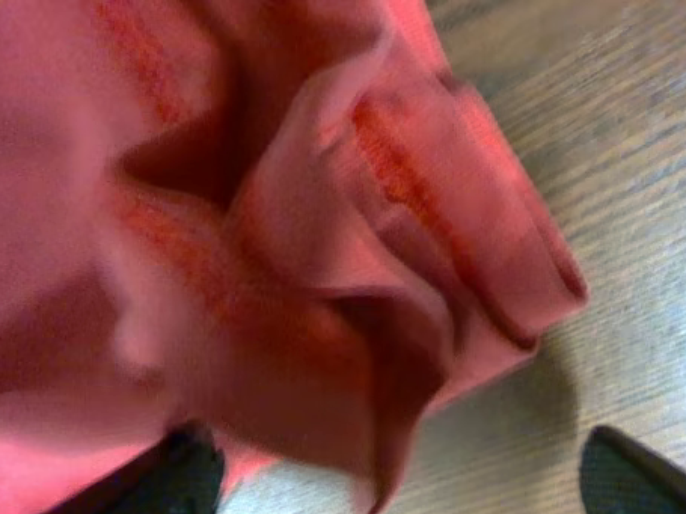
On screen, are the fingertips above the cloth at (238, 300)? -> no
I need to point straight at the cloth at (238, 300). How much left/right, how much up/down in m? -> 0.030 to the left and 0.028 up
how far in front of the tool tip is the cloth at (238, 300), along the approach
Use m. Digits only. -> 0.009
